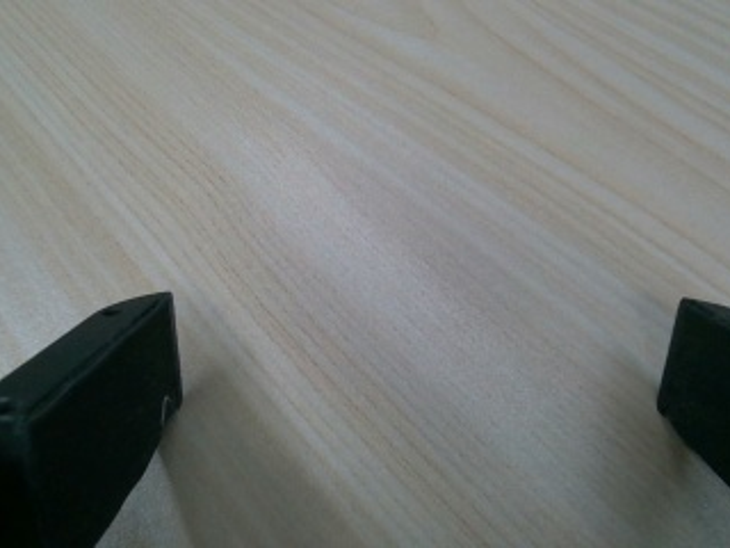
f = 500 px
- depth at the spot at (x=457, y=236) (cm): 11.4
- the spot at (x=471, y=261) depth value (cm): 11.1
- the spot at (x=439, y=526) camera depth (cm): 8.7
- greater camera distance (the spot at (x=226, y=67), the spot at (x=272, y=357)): spot at (x=226, y=67)
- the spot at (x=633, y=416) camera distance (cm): 9.5
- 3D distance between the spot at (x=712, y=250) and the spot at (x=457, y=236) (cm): 5.8
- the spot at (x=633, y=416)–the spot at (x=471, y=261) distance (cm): 4.4
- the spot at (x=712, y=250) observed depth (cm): 11.1
